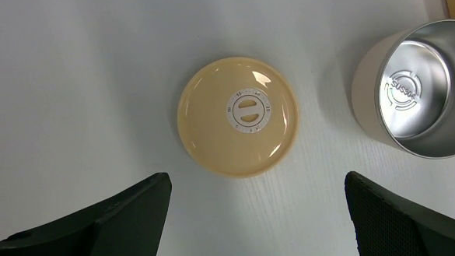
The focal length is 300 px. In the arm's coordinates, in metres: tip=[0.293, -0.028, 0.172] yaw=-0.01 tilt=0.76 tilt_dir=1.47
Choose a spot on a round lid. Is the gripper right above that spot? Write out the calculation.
Round lid: at (237, 108)
Spot straight below the gripper: (243, 143)
Offset right in the image ≈ -0.006 m
Offset up in the image ≈ 0.033 m
Image right, in the arm's axes = (cos(yaw), sin(yaw)) = (cos(-0.01), sin(-0.01)) = (1.000, -0.010)
Image up, in the arm's axes = (-sin(yaw), cos(yaw)) = (0.010, 1.000)
Move = offset right * image right + offset up * image up = -0.006 * (1.000, -0.010) + 0.033 * (0.010, 1.000) = (-0.006, 0.033) m
New position = tip + move = (0.293, -0.028) + (-0.006, 0.033) = (0.287, 0.005) m
Distance to move = sqrt((-0.006)^2 + 0.033^2) = 0.034 m
Lined up (within 0.02 m)? 0.034 >= 0.02, so no
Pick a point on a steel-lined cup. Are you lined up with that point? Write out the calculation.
Steel-lined cup: at (425, 83)
Spot straight below the gripper: (243, 143)
Offset right in the image ≈ 0.186 m
Offset up in the image ≈ 0.057 m
Image right, in the arm's axes = (cos(yaw), sin(yaw)) = (cos(-0.01), sin(-0.01)) = (1.000, -0.010)
Image up, in the arm's axes = (-sin(yaw), cos(yaw)) = (0.010, 1.000)
Move = offset right * image right + offset up * image up = 0.186 * (1.000, -0.010) + 0.057 * (0.010, 1.000) = (0.187, 0.055) m
New position = tip + move = (0.293, -0.028) + (0.187, 0.055) = (0.480, 0.027) m
Distance to move = sqrt(0.187^2 + 0.055^2) = 0.195 m
Lined up (within 0.02 m)? 0.195 >= 0.02, so no
